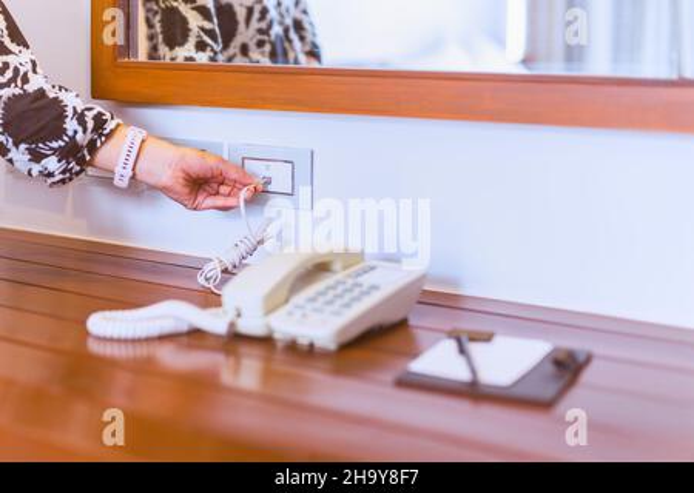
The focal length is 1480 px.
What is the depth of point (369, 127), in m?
1.62
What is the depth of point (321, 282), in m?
1.44
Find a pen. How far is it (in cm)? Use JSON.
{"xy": [468, 356], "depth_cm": 131.7}
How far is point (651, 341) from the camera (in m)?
1.43
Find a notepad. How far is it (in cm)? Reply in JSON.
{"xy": [486, 361], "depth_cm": 132.4}
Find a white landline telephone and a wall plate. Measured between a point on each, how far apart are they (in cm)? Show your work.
White landline telephone: pixel (286, 302), depth ≈ 141.9 cm
Wall plate: pixel (282, 167), depth ≈ 169.0 cm
Gap in the image plane ≈ 14.5 cm
Depth gap = 169.0 − 141.9 = 27.1 cm
Straight-line distance = √(gap in the image plane² + depth gap²) = √(14.5² + 27.1²) = 30.7 cm
